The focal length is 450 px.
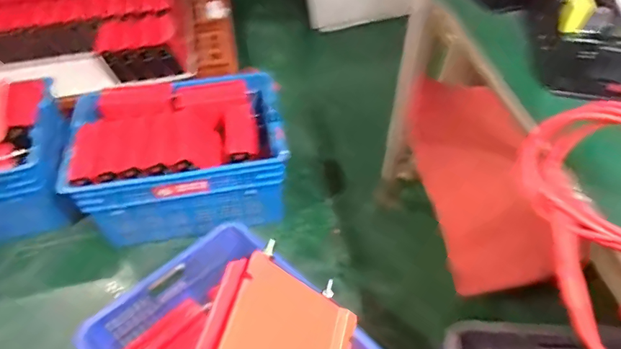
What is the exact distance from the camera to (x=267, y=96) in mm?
1382

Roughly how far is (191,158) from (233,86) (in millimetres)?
261

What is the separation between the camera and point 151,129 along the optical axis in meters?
1.231

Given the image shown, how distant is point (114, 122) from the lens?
48.56 inches

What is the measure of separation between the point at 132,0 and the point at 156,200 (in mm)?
959

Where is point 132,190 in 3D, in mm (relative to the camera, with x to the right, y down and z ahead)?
(-469, 41, 1191)

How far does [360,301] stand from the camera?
126.6 centimetres

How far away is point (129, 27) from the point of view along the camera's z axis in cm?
160.8

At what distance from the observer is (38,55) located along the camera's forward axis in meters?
1.705

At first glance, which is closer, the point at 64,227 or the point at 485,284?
the point at 485,284

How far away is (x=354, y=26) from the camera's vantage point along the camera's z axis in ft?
6.776

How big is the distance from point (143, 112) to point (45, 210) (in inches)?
18.22

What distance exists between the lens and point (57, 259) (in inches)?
54.63

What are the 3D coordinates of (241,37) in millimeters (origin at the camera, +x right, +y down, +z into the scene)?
(-309, -612, 2024)

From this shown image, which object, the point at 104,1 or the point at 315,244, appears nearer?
the point at 315,244

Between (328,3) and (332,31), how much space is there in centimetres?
12.7

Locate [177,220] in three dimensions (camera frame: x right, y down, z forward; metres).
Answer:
(-0.387, 0.133, 1.315)

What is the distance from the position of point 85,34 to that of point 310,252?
1.152 metres

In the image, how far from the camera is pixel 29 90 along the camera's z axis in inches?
52.49

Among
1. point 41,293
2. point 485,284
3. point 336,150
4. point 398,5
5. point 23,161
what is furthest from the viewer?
point 398,5

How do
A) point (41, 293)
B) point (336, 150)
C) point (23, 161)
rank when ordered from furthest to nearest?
point (336, 150) > point (41, 293) > point (23, 161)

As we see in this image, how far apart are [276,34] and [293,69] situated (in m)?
0.267
